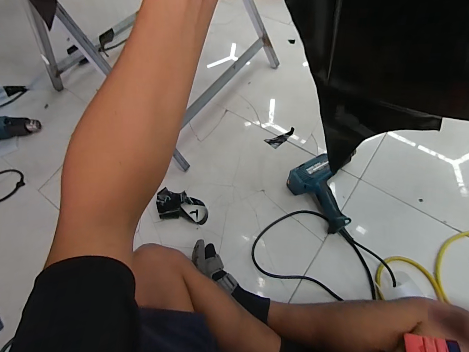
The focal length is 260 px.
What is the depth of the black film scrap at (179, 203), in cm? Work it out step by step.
Edges: (156, 202), (208, 210)
True size: about 14.9 cm
Size in the image = sqrt((208 - 156)^2 + (210 - 202)^2) = 53 px
Distance = focal length * true size / size in the image = 260 * 14.9 / 53 = 73.1 cm
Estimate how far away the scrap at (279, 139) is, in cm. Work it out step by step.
Edges: (264, 141), (294, 128)
True size: about 10.8 cm
Size in the image = sqrt((294 - 264)^2 + (141 - 128)^2) = 33 px
Distance = focal length * true size / size in the image = 260 * 10.8 / 33 = 85.1 cm
